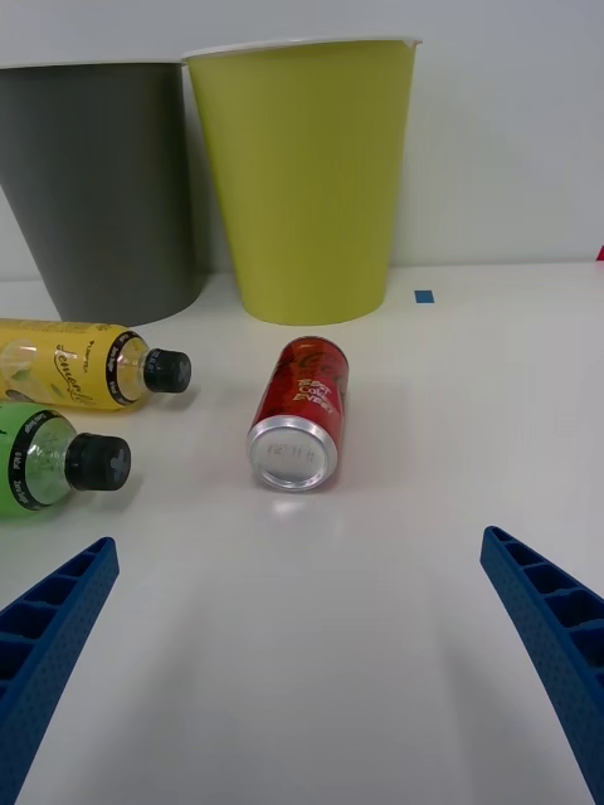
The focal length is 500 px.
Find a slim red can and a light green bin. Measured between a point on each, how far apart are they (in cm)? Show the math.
Slim red can: pixel (298, 410), depth ≈ 26.9 cm
Light green bin: pixel (310, 175), depth ≈ 40.5 cm
Offset in the image plane ≈ 19.2 cm
Depth offset = 40.5 − 26.9 = 13.6 cm
Straight-line distance = √(offset in the image plane² + depth offset²) = √(19.2² + 13.6²) = 23.5 cm
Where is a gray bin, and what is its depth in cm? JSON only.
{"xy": [106, 189], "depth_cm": 43.1}
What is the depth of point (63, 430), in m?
0.28
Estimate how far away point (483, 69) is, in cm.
50.0
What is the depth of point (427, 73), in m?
0.50
